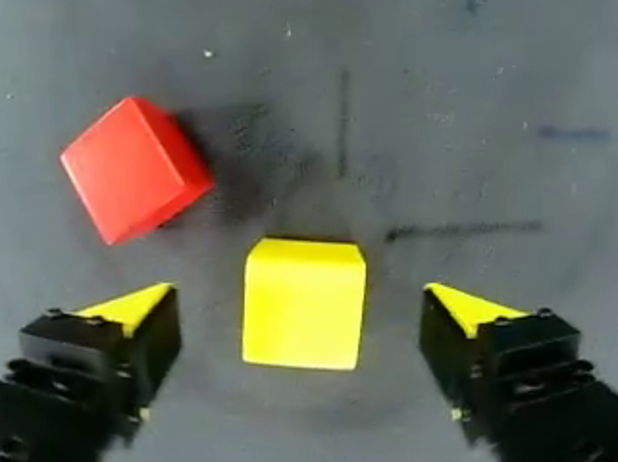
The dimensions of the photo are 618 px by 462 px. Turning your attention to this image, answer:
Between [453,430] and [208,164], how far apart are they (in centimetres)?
13.5

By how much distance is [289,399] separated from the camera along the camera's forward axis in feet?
0.459

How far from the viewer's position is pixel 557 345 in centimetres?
6.9

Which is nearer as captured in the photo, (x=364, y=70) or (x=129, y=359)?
(x=129, y=359)

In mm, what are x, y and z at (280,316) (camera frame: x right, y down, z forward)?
(-7, 22, 102)

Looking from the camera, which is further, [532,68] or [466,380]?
[532,68]

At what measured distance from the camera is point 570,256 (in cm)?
12.8

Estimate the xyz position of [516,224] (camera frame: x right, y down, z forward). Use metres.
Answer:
(0.071, 0.000, 0.127)

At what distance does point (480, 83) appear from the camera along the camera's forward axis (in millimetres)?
120

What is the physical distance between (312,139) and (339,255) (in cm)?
3.9

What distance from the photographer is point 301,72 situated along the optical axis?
12.3cm

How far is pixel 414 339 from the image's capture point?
0.134 meters

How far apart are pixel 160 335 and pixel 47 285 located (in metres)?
0.076

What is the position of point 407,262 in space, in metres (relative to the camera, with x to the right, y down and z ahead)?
(0.032, 0.011, 0.130)

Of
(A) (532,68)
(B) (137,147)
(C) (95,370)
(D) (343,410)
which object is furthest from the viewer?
(D) (343,410)

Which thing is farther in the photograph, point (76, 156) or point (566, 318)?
point (566, 318)

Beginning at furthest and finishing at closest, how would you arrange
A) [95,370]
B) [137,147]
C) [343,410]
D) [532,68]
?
1. [343,410]
2. [532,68]
3. [137,147]
4. [95,370]

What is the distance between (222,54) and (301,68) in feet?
0.089

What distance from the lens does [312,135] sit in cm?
12.6

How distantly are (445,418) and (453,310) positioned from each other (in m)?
0.074

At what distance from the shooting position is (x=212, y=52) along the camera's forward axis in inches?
4.85

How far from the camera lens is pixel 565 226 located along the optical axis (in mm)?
126

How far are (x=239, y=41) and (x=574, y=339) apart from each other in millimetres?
128
